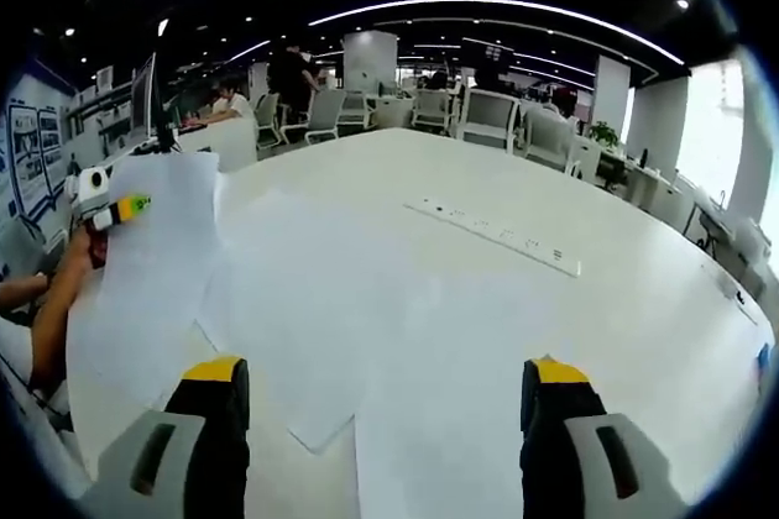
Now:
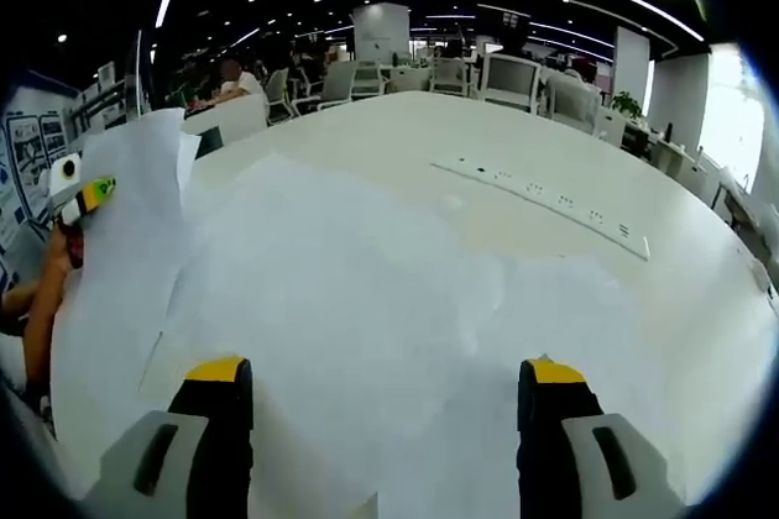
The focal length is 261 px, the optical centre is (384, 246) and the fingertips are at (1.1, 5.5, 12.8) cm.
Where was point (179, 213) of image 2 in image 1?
[212, 236]
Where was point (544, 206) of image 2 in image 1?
[490, 239]
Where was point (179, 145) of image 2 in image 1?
[216, 182]
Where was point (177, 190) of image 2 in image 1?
[212, 217]
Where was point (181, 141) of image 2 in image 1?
[217, 179]
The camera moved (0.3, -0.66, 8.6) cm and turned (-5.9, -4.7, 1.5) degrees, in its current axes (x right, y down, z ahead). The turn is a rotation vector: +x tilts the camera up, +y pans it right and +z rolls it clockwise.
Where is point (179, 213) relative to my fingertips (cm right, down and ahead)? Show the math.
Same point in image 1: (212, 236)
Lens distortion: too large to triangulate
Estimated depth ≈ 16.7 cm
Right of the camera ≈ -17.1 cm
Down from the camera ≈ -2.8 cm
From the fingertips = (right, down, depth) - fingertips = (-17.1, -2.8, 16.7) - (1.1, 5.5, 12.8) = (-18.2, -8.3, 3.9) cm
Would the fingertips close on that exact spot? no
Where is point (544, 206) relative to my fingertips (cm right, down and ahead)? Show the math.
Same point in image 1: (490, 239)
Lens distortion: too large to triangulate
Estimated depth ≈ 23.8 cm
Right of the camera ≈ 17.0 cm
Down from the camera ≈ -4.3 cm
From the fingertips = (right, down, depth) - fingertips = (17.0, -4.3, 23.8) - (1.1, 5.5, 12.8) = (15.9, -9.8, 11.0) cm
Would the fingertips close on that exact spot? no
